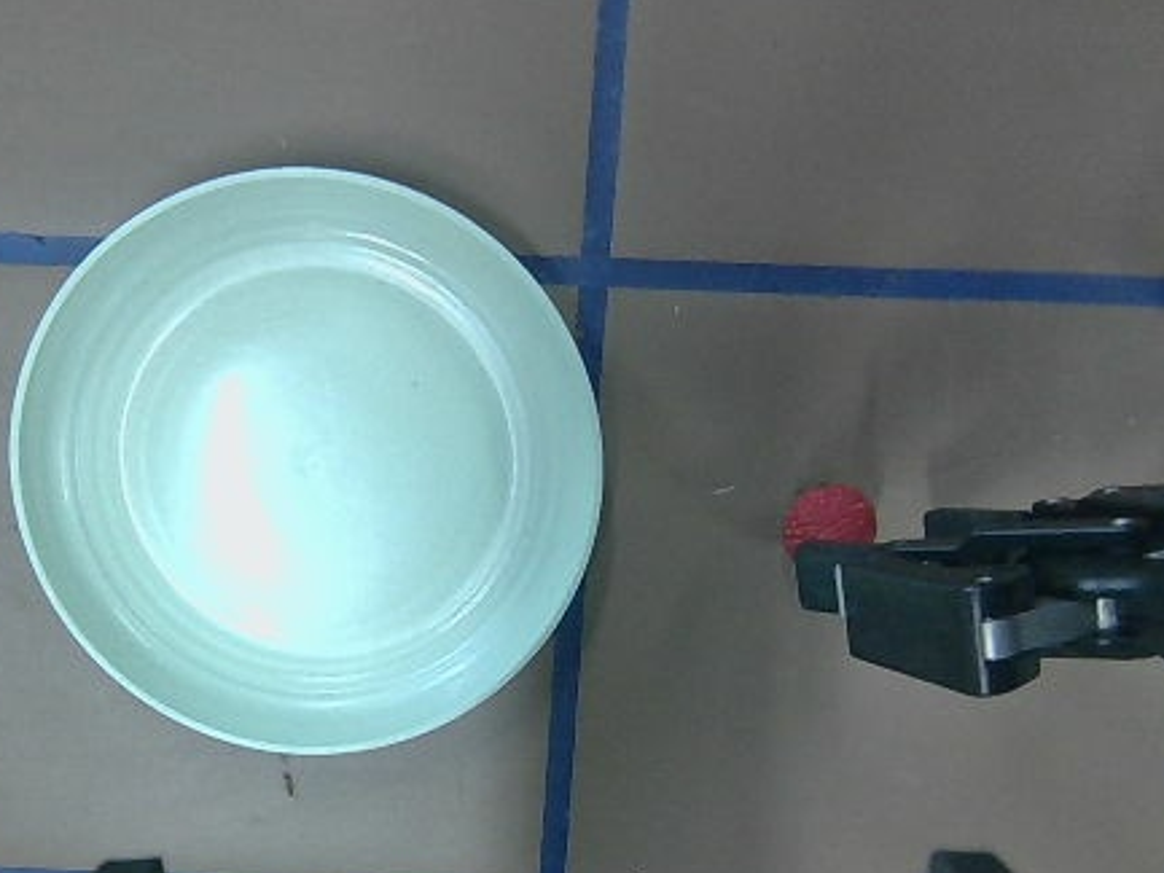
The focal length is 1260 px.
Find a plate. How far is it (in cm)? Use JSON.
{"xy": [305, 431], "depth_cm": 43.8}
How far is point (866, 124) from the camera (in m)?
0.414
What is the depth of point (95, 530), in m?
0.440
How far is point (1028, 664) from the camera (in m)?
0.287
